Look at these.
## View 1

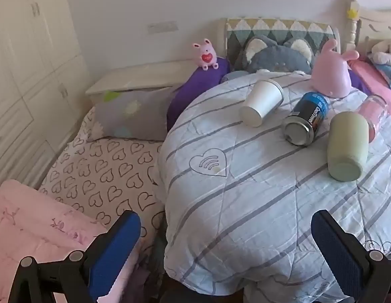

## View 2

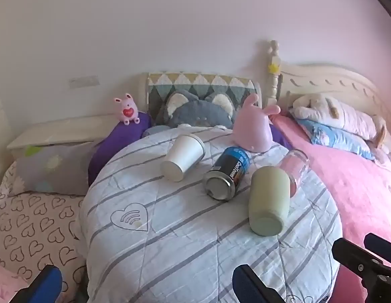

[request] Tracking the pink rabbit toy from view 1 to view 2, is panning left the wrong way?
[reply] no
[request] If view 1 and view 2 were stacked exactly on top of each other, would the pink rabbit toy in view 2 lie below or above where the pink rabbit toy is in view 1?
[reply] below
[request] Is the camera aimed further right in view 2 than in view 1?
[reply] yes
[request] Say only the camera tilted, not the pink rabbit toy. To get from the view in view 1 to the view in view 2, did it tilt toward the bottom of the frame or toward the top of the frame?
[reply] toward the top of the frame
